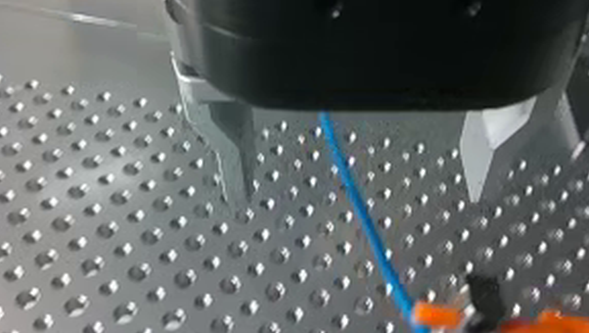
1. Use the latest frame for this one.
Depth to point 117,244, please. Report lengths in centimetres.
Around 28.5 cm.
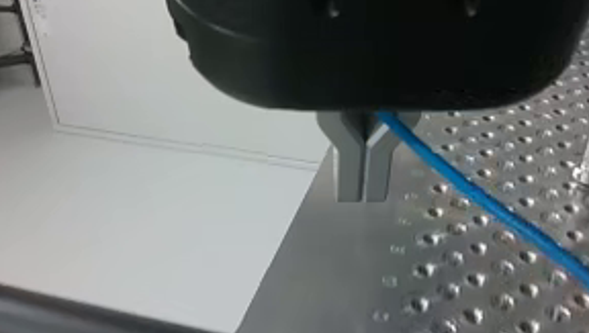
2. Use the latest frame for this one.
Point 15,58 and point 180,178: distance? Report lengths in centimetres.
I get 76.1 cm.
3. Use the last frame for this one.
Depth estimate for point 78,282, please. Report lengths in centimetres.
Estimated at 123.0 cm.
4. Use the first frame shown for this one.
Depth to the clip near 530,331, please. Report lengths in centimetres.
It's about 9.2 cm away.
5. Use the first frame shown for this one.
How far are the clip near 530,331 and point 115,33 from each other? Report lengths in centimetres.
Approximately 35.2 cm.
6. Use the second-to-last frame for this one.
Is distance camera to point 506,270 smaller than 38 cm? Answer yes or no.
Yes.
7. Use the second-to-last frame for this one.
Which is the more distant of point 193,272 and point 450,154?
point 450,154
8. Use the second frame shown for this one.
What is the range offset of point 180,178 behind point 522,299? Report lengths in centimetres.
128.0 cm behind.
